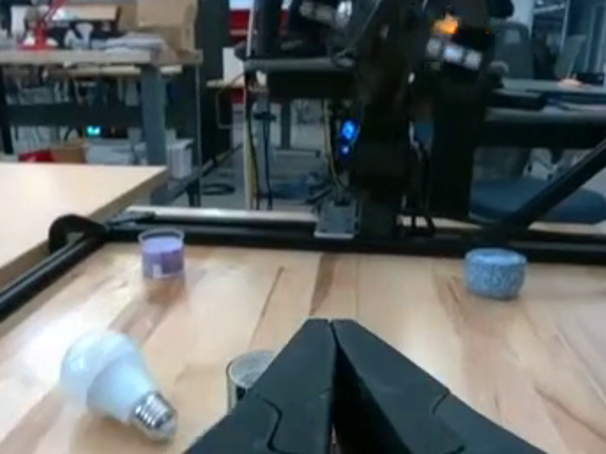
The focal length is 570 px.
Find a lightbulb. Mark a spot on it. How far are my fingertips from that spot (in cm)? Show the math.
Where the fingertips would meet: pixel (331, 344), depth ~ 11.0 cm
Lightbulb: pixel (106, 378), depth ~ 37.3 cm
Forward = object depth - fingertip depth = 37.3 - 11.0 = 26.3 cm
Right of the fingertips ~ -12.2 cm
Down from the fingertips ~ 6.9 cm
Distance = sqrt(forward**2 + right**2 + down**2) = sqrt(26.3**2 + (-12.2)**2 + 6.9**2) = 29.8 cm
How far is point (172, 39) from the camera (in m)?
2.677
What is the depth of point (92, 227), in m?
0.736
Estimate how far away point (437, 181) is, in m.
1.019
